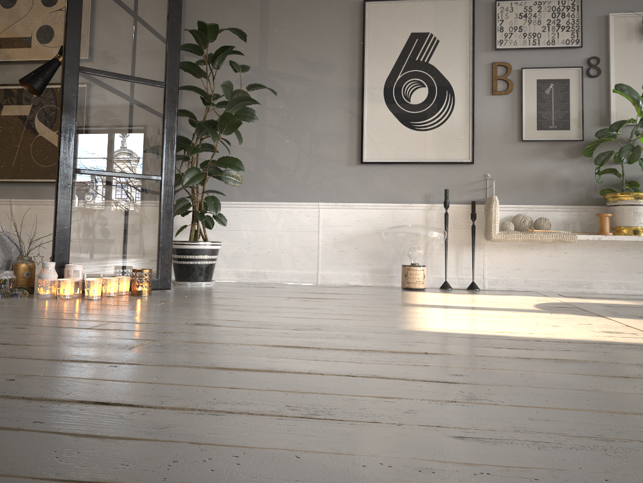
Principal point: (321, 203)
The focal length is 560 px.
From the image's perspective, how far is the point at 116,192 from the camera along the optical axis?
3102 millimetres

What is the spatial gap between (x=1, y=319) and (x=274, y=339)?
3.54 ft

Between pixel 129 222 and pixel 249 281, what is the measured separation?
4.05ft

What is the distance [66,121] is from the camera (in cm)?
295

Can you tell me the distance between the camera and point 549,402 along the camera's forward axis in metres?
1.12

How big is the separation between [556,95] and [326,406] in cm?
350

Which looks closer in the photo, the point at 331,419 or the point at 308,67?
the point at 331,419

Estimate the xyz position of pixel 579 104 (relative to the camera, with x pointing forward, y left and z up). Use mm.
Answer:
(3892, -1810, 691)

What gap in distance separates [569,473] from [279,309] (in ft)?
6.08

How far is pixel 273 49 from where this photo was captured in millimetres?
4265

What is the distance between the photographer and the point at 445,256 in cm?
384

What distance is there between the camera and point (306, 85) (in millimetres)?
4207

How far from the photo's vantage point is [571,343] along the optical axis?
179 cm

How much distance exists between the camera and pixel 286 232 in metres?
4.15

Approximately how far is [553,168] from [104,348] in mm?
3309

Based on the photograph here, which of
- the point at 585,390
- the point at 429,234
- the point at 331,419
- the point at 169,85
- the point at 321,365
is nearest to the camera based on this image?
the point at 331,419

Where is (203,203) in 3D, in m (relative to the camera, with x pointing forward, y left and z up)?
(3.91, 0.83, 0.00)

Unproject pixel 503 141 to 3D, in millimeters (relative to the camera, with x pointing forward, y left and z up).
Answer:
(3972, -1300, 445)

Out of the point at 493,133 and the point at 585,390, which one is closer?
the point at 585,390

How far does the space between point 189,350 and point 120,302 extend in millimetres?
1272

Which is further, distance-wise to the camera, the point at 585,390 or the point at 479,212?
the point at 479,212

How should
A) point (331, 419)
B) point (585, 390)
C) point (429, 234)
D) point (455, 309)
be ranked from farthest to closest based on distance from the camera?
point (429, 234) > point (455, 309) > point (585, 390) > point (331, 419)

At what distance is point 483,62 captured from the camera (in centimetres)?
403
